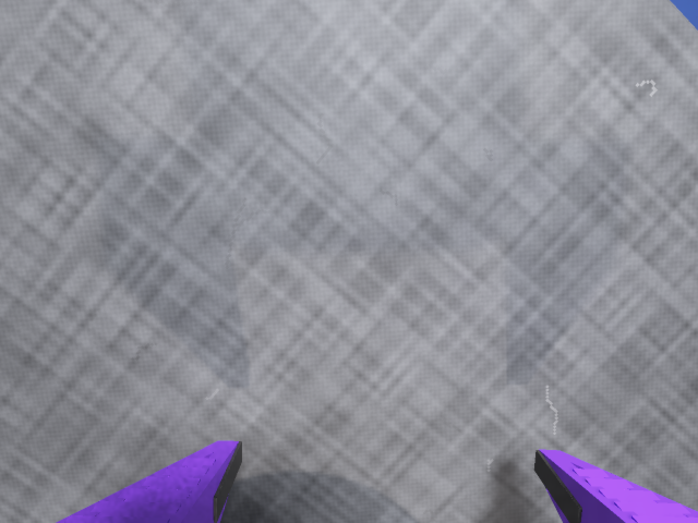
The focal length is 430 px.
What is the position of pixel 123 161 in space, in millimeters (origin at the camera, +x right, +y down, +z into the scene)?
(-51, -23, 99)

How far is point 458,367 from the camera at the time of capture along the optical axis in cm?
10.9

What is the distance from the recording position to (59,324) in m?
0.104

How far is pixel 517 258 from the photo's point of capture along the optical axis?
0.105 metres

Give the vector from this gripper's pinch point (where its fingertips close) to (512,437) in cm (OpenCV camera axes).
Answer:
(3.4, 0.3, 1.8)

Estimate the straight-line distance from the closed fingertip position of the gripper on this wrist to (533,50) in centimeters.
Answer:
9.6

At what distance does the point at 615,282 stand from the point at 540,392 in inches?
1.31

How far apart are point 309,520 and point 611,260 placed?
102 mm

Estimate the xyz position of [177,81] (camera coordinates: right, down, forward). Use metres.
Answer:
(-0.038, -0.040, 0.096)

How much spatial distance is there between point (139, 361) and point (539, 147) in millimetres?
108

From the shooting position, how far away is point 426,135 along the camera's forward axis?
10.0 centimetres

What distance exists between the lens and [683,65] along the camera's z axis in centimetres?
9.9

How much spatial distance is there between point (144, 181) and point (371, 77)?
0.057 m

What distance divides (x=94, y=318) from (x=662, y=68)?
14.5 cm

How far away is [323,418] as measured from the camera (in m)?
0.111

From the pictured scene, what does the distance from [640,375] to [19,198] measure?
0.157 metres

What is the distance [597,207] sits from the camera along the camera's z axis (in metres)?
0.104

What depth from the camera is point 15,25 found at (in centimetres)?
9.3

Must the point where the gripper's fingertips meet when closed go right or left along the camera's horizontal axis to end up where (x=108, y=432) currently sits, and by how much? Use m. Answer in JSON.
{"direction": "left", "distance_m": 0.069}

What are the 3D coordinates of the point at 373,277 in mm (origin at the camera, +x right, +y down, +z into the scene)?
(6, 4, 105)

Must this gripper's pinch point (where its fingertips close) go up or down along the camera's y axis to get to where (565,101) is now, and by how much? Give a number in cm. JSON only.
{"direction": "up", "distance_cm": 7.9}

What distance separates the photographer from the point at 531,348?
0.109 metres
